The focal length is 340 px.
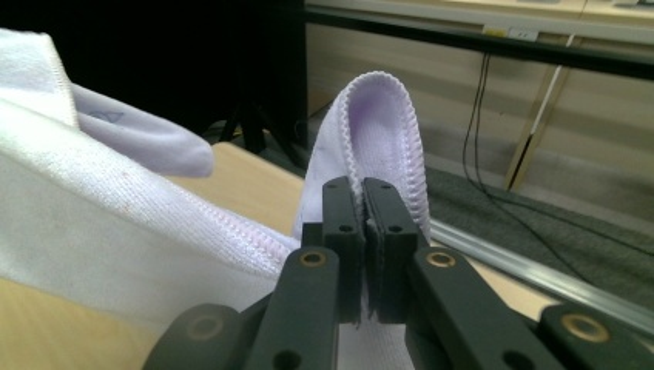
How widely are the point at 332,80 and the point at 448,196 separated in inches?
29.56

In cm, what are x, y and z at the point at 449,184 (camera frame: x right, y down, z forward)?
(55.9, -0.2, 152.0)

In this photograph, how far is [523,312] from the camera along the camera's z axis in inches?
15.36

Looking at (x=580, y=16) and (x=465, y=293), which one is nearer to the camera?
(x=465, y=293)

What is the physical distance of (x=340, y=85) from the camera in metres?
1.582

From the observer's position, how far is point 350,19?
1.011 m

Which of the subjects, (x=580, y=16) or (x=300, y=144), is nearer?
(x=580, y=16)

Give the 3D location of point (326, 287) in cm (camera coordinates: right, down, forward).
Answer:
(0.0, 1.9, 6.2)

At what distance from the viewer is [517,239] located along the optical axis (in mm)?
1269

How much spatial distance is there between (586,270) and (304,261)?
1434 millimetres

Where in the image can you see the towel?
[381,125]

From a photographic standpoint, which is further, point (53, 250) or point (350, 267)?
point (53, 250)

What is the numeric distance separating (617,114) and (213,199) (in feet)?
4.285

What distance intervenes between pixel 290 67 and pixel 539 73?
901 millimetres

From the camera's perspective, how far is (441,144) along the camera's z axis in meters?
1.550

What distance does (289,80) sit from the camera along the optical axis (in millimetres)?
1387

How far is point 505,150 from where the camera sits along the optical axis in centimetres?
137.9

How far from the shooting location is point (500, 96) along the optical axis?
125.1 centimetres
